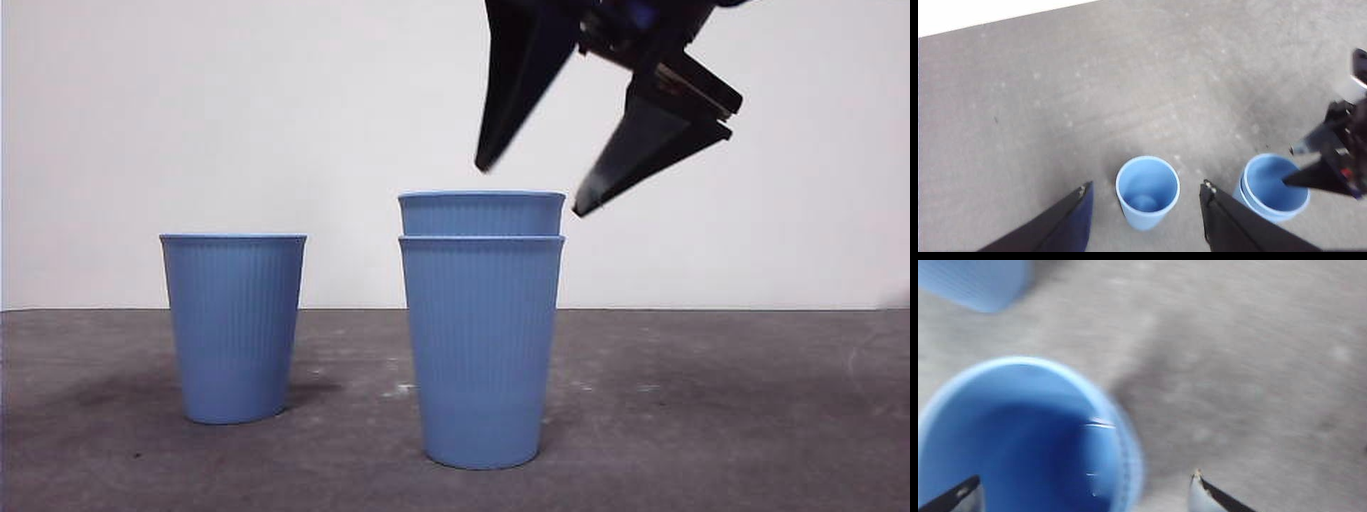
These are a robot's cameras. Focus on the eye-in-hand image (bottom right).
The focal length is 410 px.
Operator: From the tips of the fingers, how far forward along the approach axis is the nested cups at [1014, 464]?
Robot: Approx. 6.6 cm.
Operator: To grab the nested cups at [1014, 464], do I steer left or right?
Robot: Left.
